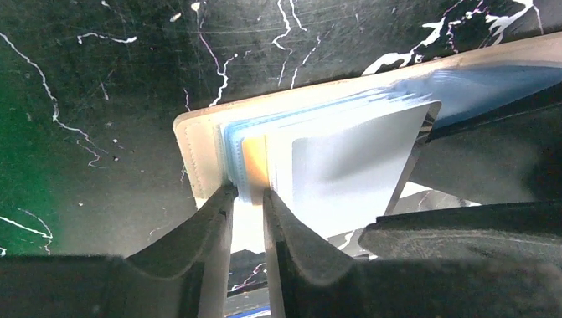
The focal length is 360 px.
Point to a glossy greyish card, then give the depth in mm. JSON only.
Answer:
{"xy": [347, 166], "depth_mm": 149}

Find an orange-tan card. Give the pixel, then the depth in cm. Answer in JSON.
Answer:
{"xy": [255, 161], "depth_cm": 13.0}

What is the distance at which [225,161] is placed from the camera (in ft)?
0.421

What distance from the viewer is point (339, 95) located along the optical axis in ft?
0.407

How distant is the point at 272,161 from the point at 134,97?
5.4cm

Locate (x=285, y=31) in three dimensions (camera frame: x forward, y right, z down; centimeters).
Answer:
(9.8, 0.1, -3.5)

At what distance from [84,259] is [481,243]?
110 millimetres

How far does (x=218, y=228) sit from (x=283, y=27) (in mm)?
59

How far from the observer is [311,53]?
107mm

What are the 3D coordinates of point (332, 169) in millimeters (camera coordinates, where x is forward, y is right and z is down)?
(147, 20, 4)

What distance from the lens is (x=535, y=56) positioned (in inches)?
5.73

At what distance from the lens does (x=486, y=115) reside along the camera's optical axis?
14.7 centimetres

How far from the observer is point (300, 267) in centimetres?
7.1

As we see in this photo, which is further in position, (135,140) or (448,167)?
(448,167)

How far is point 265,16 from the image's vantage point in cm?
9.2

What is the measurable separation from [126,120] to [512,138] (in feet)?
0.441

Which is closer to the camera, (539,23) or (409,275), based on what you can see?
(409,275)

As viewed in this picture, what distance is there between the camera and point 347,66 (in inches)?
4.62
